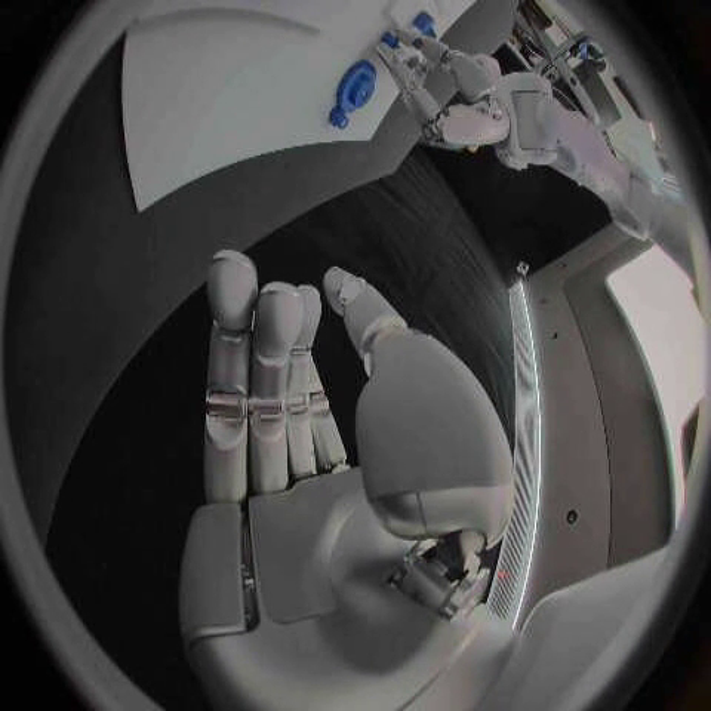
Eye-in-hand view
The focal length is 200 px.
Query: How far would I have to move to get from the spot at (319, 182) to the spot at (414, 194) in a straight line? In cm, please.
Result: Estimated: 161.2 cm.
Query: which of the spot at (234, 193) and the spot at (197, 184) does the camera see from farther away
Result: That's the spot at (234, 193).
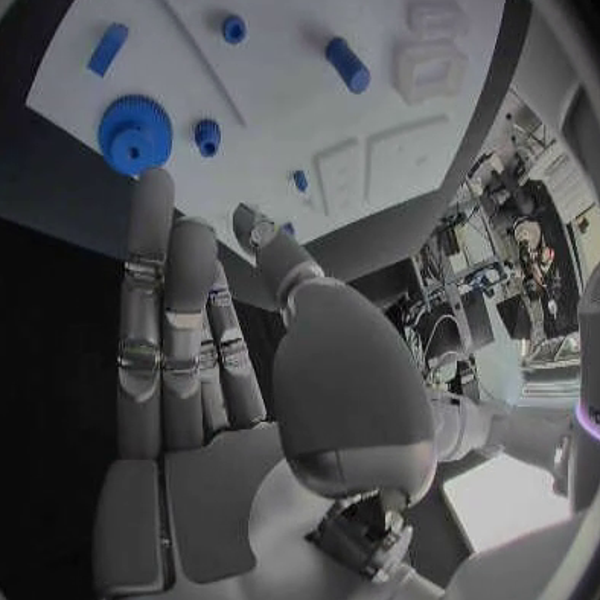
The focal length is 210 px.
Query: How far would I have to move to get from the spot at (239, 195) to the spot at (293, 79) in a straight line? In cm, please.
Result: Estimated: 12.4 cm.
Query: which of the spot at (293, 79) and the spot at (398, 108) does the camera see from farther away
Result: That's the spot at (398, 108).
